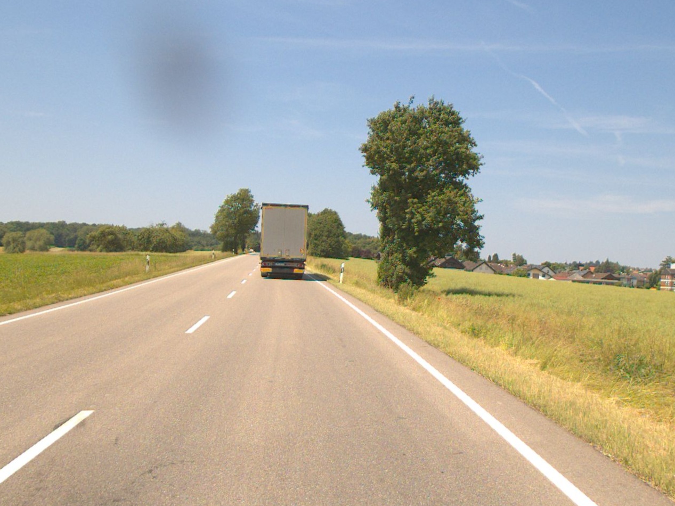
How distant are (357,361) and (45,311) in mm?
10695

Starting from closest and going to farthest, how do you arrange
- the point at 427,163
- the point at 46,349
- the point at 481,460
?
the point at 481,460, the point at 46,349, the point at 427,163

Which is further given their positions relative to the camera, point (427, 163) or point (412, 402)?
point (427, 163)

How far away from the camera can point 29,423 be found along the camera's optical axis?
7.63 m

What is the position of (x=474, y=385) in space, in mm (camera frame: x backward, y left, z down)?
(-10091, -1607, 1485)

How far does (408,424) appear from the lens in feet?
25.7

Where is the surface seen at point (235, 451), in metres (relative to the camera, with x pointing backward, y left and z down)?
(-6.69, 0.79, 1.47)

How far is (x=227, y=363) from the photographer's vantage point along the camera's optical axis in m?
11.9

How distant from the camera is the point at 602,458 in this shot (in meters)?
6.57

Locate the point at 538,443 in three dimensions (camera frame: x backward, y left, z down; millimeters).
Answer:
(-7042, -1642, 1488)

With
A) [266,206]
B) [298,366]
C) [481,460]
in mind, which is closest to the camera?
[481,460]

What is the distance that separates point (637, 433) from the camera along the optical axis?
283 inches

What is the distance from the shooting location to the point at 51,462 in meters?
6.29

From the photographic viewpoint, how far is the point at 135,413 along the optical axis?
8.26m

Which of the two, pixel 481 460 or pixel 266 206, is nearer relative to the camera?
pixel 481 460

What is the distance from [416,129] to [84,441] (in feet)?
122

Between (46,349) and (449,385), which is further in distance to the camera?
(46,349)

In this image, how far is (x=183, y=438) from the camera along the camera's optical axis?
7157 millimetres

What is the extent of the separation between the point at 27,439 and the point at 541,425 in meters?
4.44

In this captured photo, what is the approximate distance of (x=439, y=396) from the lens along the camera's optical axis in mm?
9370

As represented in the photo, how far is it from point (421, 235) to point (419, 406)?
34264mm

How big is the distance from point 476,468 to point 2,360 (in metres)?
7.91

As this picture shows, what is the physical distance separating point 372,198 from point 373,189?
1.71 ft
